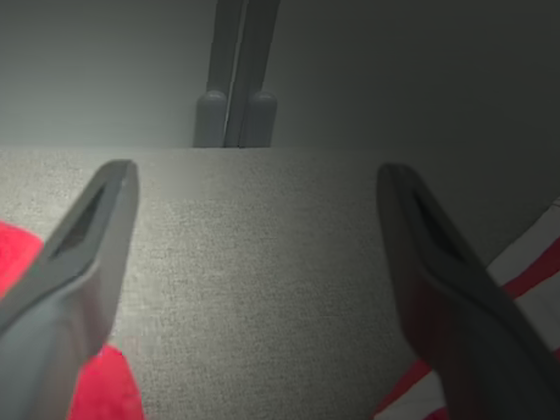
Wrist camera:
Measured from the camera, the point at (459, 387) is 3.1 inches away.
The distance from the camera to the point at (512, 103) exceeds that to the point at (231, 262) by 22.1 inches.
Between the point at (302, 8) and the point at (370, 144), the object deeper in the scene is the point at (370, 144).
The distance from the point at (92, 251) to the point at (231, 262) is 10.9 inches.
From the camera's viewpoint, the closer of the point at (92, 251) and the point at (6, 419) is the point at (6, 419).
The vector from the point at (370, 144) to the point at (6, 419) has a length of 34.0 inches.
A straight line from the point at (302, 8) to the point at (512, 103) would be 15.5 inches long.
